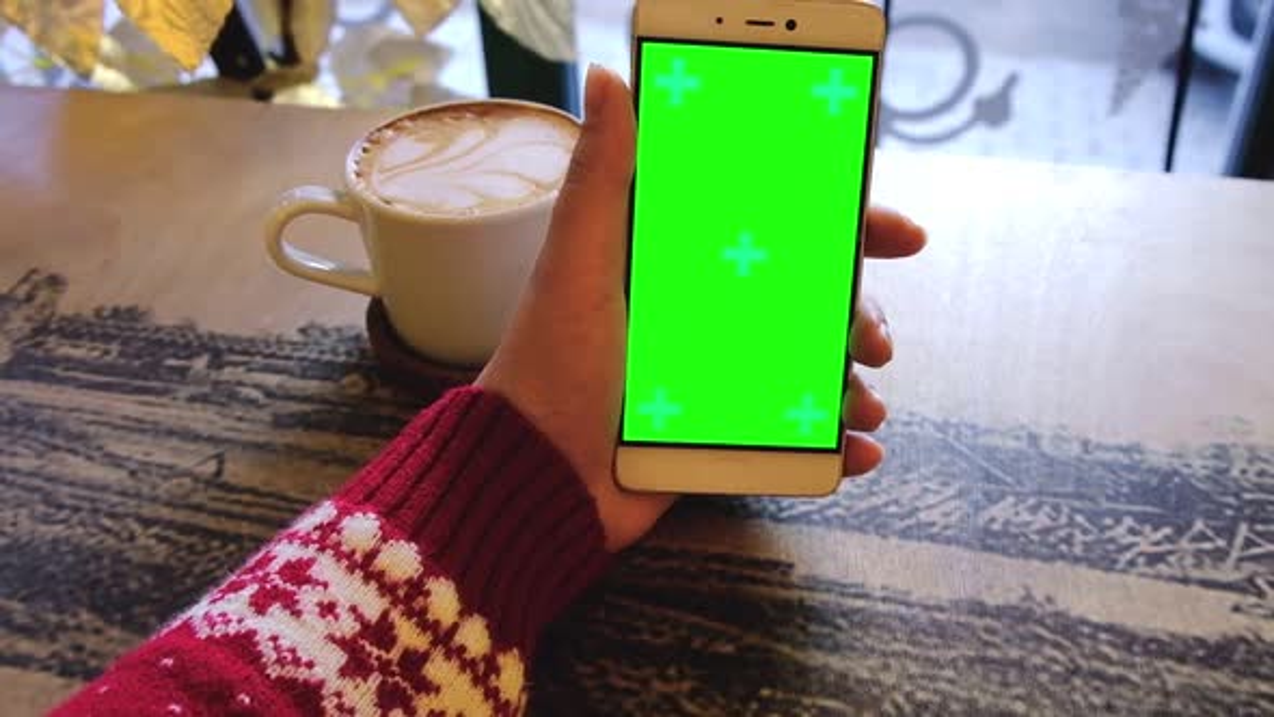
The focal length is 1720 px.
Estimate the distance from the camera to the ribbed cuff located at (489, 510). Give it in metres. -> 0.523
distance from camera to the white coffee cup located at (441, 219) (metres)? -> 0.558
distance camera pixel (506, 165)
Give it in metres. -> 0.595
